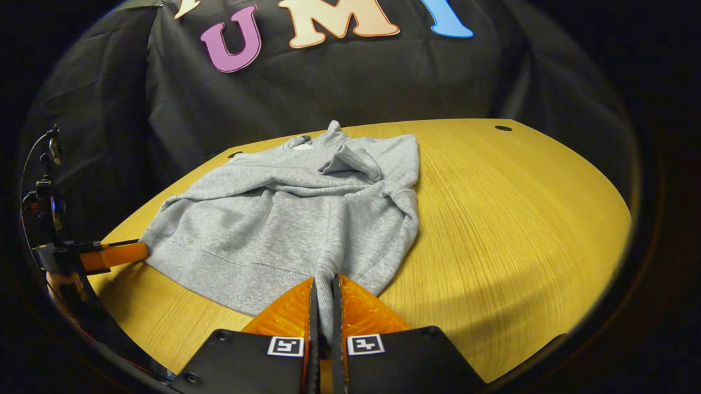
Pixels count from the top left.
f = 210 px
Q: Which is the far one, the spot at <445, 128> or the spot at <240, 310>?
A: spot at <445, 128>
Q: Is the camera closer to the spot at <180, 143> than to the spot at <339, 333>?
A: No
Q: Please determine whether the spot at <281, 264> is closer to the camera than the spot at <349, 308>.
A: No
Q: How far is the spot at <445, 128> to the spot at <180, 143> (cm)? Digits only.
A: 109.9
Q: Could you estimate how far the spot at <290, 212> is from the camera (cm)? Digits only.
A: 24.3
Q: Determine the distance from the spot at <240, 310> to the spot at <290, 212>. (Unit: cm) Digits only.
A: 14.3
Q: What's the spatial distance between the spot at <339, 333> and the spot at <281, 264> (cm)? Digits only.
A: 11.5
